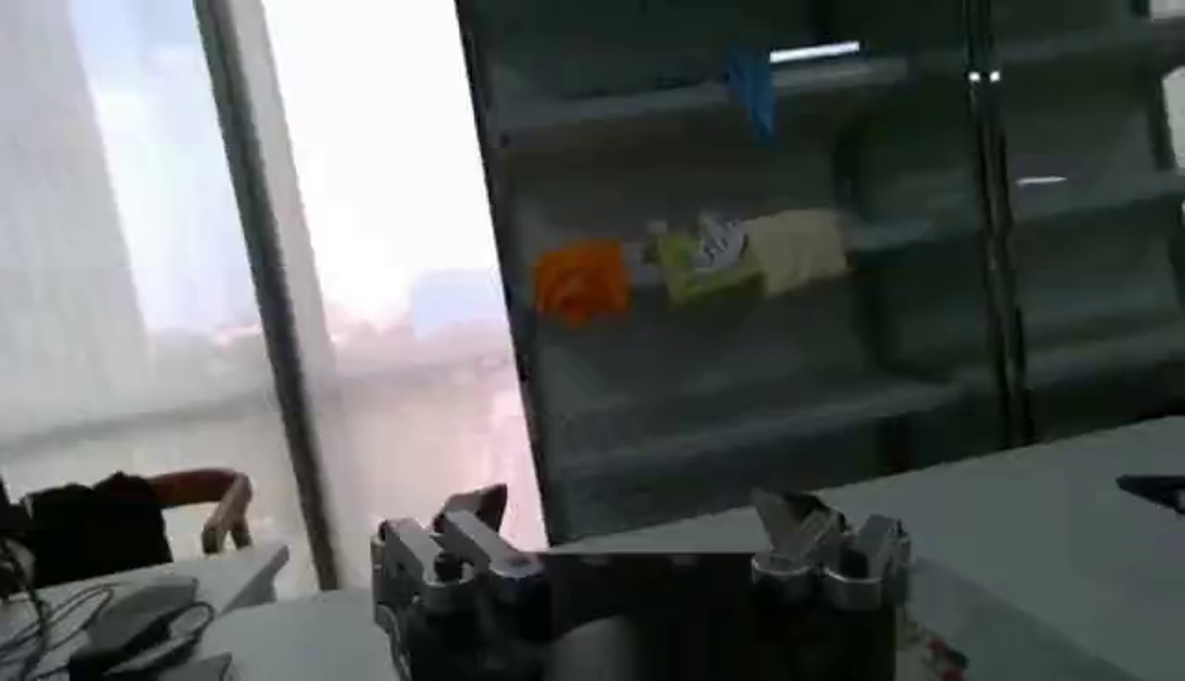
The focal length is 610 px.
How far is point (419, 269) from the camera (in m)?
1.745
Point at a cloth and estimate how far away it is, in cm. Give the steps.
Location: (797, 237)
Edge pixels: (787, 212), (809, 281)
Apparent span = √((809 - 787)² + (281 - 212)²) = 72 px
Real span ≈ 14.9 cm
Distance from the camera = focal length · real span / apparent span = 610 · 14.9 / 72 = 126.2 cm
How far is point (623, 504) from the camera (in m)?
1.610
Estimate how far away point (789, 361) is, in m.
1.651
